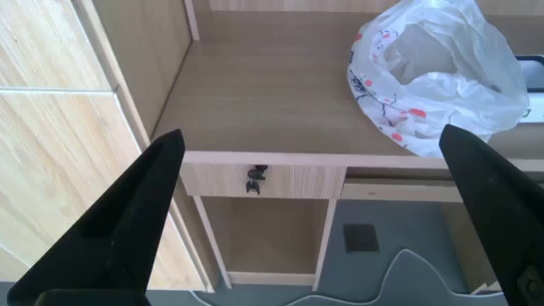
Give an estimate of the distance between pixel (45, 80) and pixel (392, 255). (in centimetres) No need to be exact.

106 cm

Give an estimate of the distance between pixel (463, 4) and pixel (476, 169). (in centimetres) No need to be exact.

60 cm

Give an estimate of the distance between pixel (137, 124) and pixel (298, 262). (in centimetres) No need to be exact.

67 cm

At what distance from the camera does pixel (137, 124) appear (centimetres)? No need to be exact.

50 cm

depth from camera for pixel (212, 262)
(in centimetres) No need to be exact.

93 cm

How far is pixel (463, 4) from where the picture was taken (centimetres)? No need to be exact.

57 cm

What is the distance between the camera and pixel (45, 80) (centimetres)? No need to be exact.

43 cm

